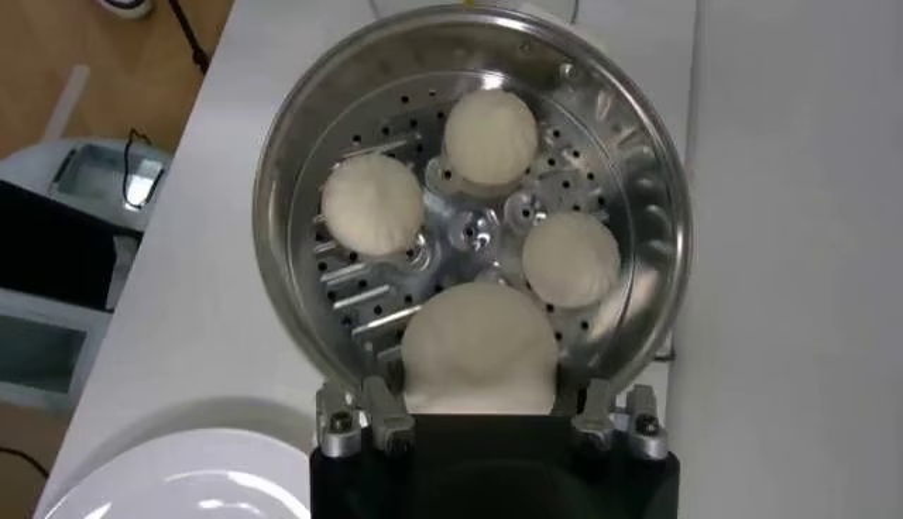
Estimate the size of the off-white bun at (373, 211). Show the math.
Physical span ~ 7.3 cm
Edges: (362, 155), (382, 255)
Apparent span = sqrt((382 - 362)**2 + (255 - 155)**2) = 102 px
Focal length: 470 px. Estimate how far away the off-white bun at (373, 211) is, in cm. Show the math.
Depth = focal length * physical span / apparent span = 470 * 7.3 / 102 = 33.6 cm
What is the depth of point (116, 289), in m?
0.928
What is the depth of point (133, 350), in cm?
45.8
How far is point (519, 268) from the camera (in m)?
0.375
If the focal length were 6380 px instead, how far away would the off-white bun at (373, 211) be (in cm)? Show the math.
Depth = focal length * physical span / apparent span = 6380 * 7.3 / 102 = 456.6 cm
